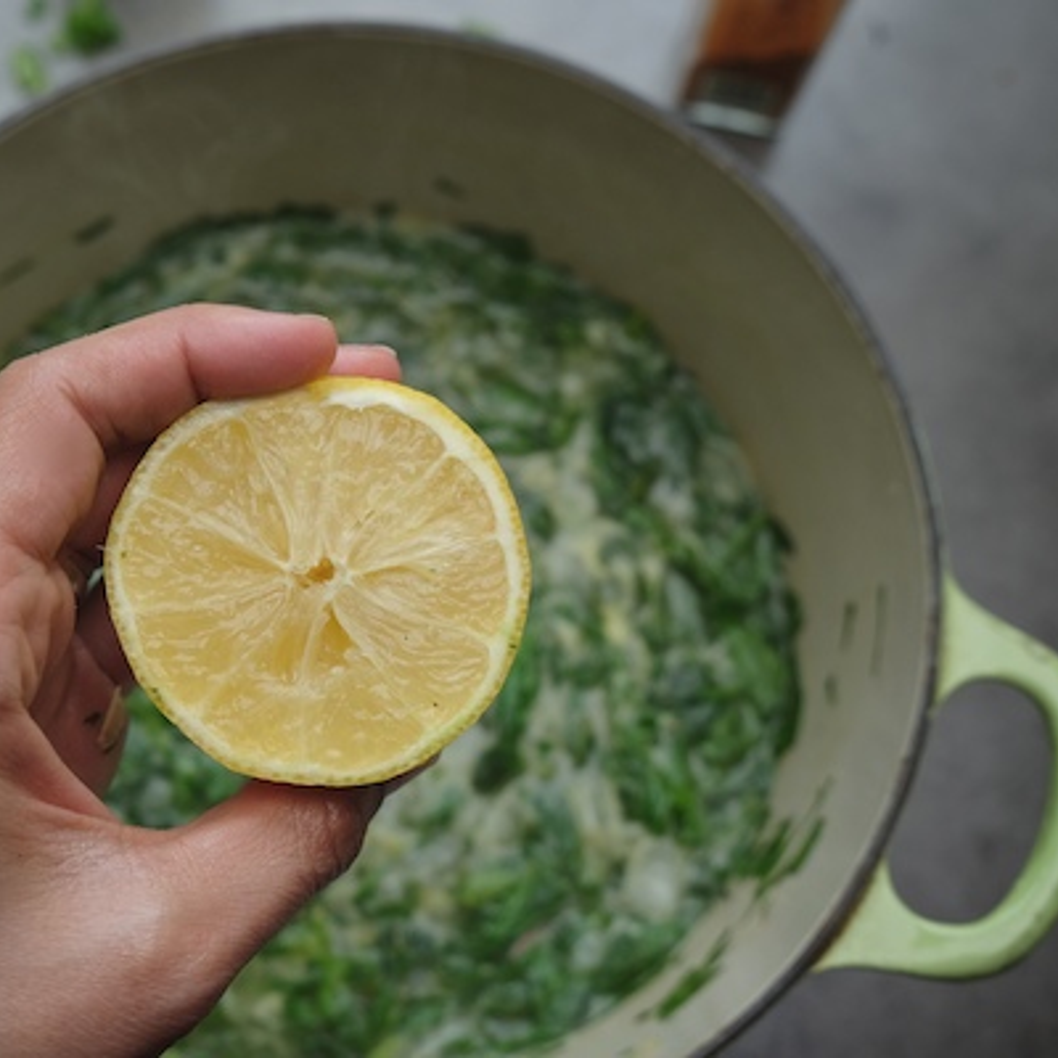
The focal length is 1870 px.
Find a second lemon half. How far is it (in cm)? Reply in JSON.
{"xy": [321, 580], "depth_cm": 29.3}
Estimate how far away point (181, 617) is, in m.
0.29
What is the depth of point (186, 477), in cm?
30.1
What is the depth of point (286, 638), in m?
0.29
